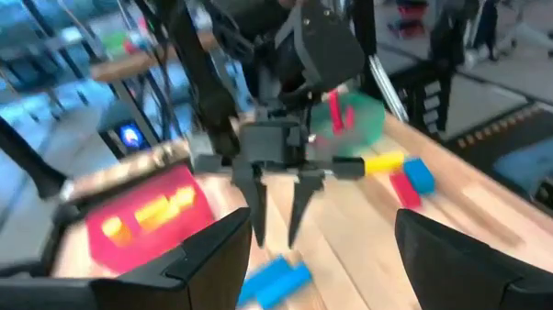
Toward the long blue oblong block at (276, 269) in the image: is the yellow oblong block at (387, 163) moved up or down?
down
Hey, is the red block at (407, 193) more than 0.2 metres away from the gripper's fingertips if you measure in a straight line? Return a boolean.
true
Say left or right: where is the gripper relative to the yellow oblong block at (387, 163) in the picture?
left
